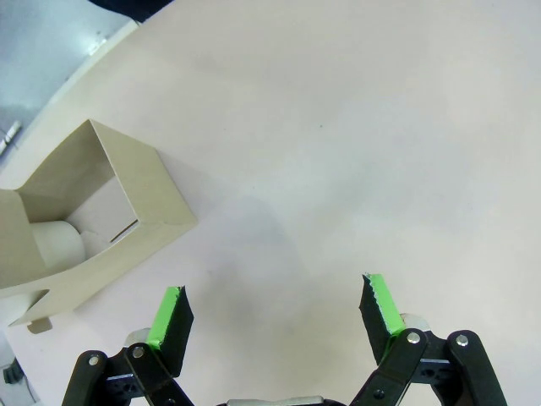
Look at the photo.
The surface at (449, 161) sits 0.23 meters from the camera.
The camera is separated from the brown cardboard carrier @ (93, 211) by 0.27 meters.
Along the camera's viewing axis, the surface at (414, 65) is 0.24 meters out.
